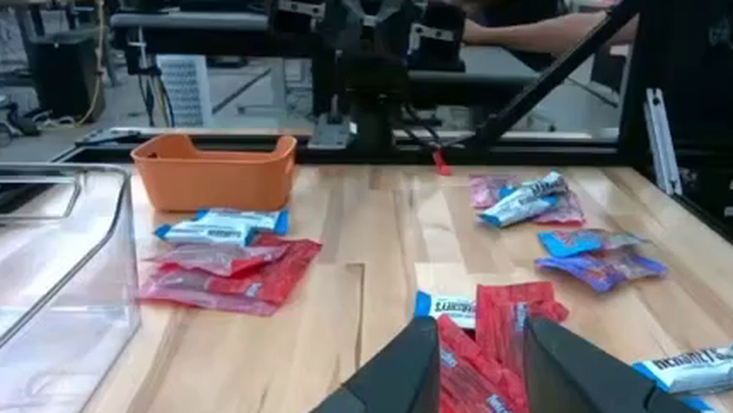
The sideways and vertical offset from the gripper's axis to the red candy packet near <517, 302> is 5 centimeters right and 11 centimeters down.
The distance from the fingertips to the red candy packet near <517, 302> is 28 centimeters.
